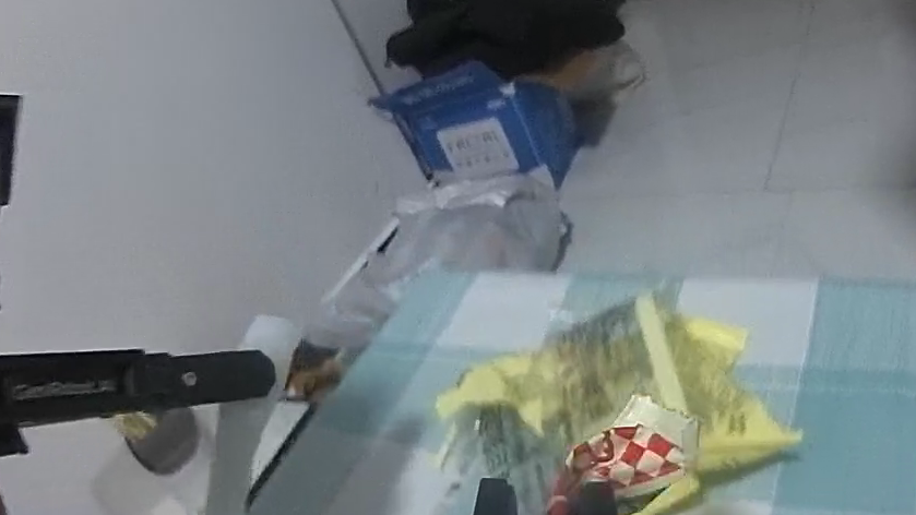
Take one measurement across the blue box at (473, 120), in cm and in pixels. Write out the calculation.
True size: about 40.3 cm
Opposite edges: (392, 115), (575, 127)
Size in pixels = sqrt((575 - 392)^2 + (127 - 115)^2) = 183 px
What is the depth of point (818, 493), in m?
0.248
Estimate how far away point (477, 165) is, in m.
1.415
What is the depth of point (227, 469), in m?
0.218
